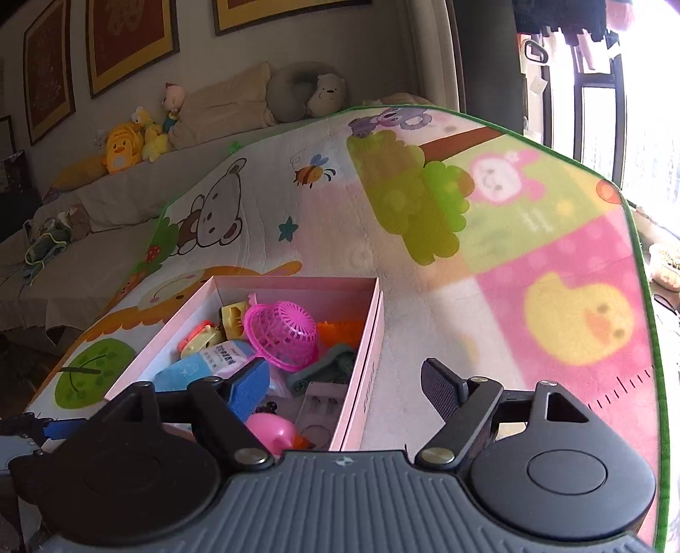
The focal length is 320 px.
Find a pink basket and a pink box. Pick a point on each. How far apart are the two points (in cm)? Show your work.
Pink basket: pixel (281, 331), depth ≈ 26.5 cm
Pink box: pixel (329, 298), depth ≈ 30.9 cm
Offset in the image plane ≈ 4.7 cm
Depth offset = 30.9 − 26.5 = 4.4 cm
Straight-line distance = √(offset in the image plane² + depth offset²) = √(4.7² + 4.4²) = 6.4 cm
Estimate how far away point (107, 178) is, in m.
1.18
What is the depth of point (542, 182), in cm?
34.9
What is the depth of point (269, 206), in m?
0.56
